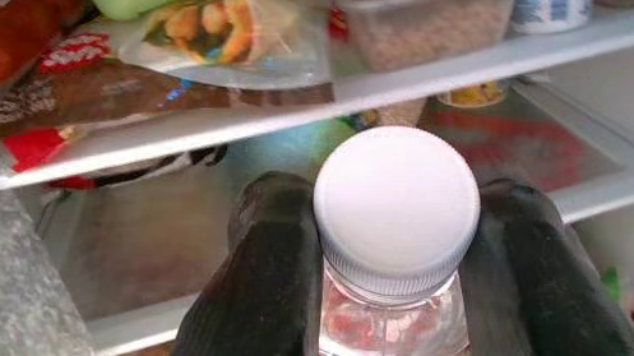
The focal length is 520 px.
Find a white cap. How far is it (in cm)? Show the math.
Location: (396, 192)
Edge pixels: (396, 128), (396, 301)
Size in the image = 301 - 128 = 173 px
Actual size: about 3.0 cm
Distance from the camera = focal length * actual size / size in the image = 520 * 3.0 / 173 = 9.0 cm
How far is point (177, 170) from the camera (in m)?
0.60
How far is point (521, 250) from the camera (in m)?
0.07
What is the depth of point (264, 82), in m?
0.29
